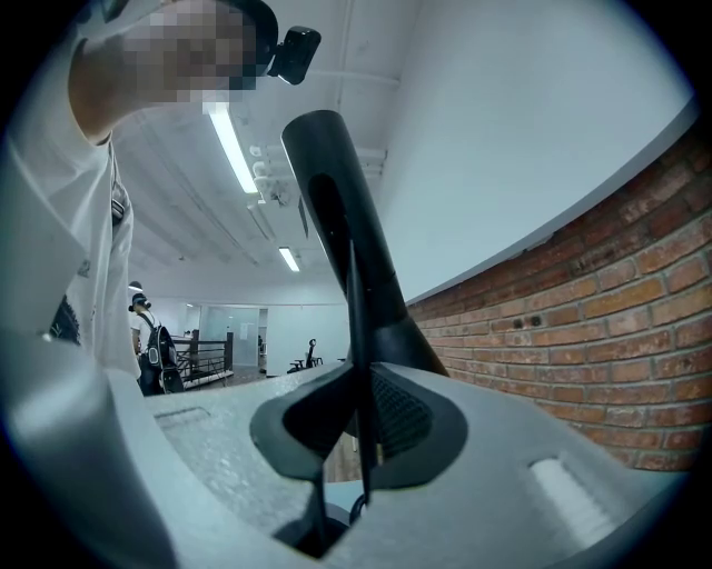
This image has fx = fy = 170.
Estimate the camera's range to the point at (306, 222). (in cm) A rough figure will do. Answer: 251 cm or so.
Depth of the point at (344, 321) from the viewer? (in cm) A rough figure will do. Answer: The point at (344, 321) sits about 467 cm away.
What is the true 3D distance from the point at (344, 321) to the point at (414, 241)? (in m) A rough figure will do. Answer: roughly 4.02 m
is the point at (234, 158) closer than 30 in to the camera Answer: no
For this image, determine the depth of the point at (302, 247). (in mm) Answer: Approximately 3146 mm.
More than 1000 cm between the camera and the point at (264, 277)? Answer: no
